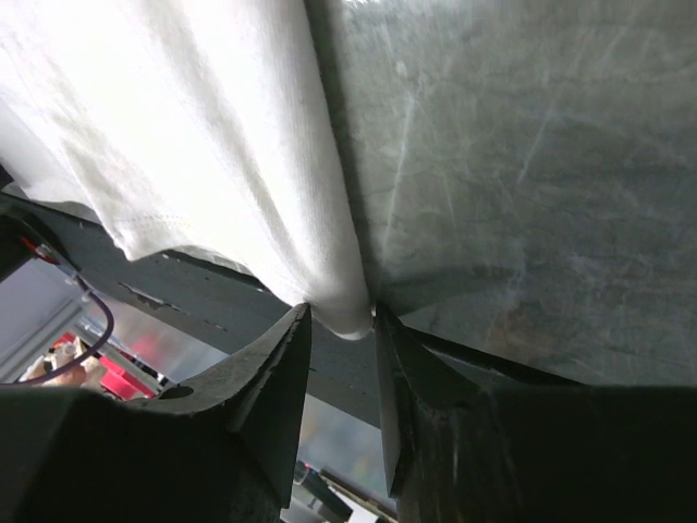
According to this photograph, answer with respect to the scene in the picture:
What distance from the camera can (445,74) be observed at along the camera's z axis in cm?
7.2

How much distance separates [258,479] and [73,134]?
0.136 meters

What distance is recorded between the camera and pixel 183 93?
10.0cm

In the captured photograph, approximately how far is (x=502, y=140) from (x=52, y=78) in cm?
13.9

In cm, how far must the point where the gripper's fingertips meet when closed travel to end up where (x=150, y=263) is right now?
17.0

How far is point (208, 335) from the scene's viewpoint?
320 millimetres

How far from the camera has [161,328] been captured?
41.3 centimetres

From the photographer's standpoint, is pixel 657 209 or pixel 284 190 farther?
pixel 284 190

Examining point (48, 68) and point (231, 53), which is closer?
point (231, 53)

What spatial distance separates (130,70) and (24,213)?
1.172 ft

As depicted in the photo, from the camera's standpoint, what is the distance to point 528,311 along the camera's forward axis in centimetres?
10.7

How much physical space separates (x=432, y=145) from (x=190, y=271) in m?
0.189

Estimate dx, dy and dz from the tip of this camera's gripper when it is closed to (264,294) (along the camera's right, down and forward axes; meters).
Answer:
(-0.038, -0.002, 0.051)

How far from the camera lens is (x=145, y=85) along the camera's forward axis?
11.0 cm

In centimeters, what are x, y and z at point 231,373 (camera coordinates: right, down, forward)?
(-2.5, 2.3, 8.5)

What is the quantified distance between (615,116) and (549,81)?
11mm

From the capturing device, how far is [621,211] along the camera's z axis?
0.242 ft

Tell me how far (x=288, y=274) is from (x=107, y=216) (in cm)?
8.4

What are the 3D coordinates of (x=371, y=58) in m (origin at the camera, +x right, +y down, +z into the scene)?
(0.003, -0.037, 0.078)

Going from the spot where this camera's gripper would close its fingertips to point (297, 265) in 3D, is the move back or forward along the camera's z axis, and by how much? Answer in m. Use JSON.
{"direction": "back", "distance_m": 0.020}

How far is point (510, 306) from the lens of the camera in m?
0.110

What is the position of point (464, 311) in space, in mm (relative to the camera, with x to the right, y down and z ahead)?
(31, 15, 123)

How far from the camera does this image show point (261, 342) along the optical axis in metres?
0.105

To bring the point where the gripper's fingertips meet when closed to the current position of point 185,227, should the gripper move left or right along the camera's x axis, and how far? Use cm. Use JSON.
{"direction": "left", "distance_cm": 6.1}

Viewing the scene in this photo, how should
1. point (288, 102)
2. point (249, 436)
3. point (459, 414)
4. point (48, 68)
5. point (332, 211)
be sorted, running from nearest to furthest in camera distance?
point (459, 414), point (249, 436), point (288, 102), point (332, 211), point (48, 68)

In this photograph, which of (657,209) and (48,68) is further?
(48,68)

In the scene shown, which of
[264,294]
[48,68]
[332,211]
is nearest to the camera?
[332,211]
